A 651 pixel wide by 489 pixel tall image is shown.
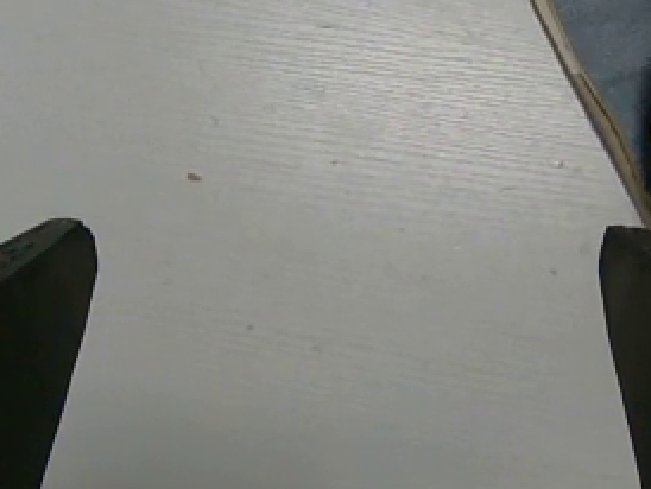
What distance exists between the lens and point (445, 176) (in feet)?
1.558

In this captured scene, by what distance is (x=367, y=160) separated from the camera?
475 millimetres

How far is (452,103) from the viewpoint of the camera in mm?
475

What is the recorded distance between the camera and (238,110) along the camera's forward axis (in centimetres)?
47.6

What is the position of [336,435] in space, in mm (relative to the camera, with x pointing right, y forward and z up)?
(6, 475, -93)

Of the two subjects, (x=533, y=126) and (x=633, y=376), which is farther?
(x=533, y=126)

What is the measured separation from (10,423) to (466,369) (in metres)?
0.369

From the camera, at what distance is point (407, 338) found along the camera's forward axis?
475 mm

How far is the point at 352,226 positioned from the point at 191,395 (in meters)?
0.115

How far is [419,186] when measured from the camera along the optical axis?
18.70 inches

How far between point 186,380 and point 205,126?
5.00 inches

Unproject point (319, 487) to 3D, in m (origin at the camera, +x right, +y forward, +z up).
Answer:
(-0.002, 0.475, -0.119)

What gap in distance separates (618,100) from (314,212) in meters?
0.166

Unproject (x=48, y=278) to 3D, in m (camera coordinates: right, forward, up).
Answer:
(-0.039, 0.136, -0.005)

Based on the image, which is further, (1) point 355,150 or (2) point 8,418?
(1) point 355,150

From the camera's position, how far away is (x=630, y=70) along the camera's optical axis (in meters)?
0.468

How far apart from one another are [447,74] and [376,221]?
0.277 feet

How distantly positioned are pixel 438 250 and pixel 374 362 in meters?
0.064

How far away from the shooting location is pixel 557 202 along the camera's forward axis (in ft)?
1.556

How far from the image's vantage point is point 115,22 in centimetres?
47.8

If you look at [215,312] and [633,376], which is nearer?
[633,376]
